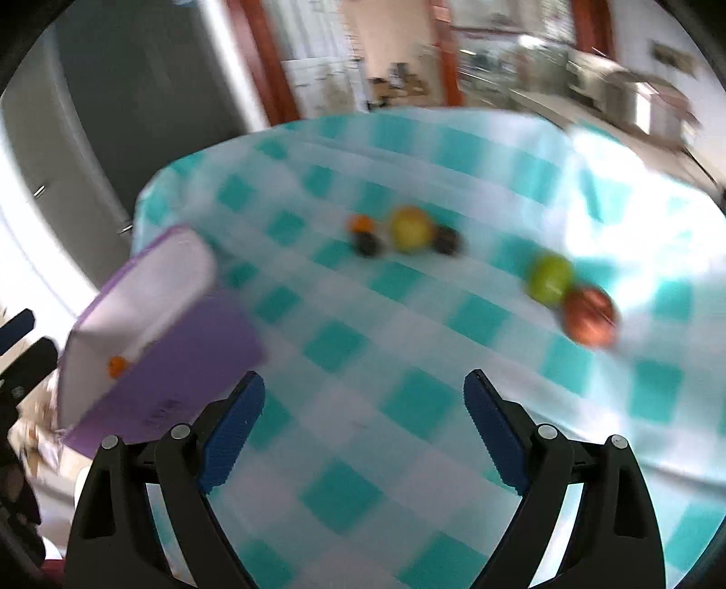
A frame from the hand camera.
Q1. Please report the distance between the lens and the spot at pixel (456, 246).
A1. 33.7 centimeters

Q2. Distance from the spot at pixel (227, 511) to the spot at pixel (456, 246)?
A2. 40.3 centimeters

Q3. Let me know the depth of the spot at pixel (305, 182).
A3. 44.0 centimeters

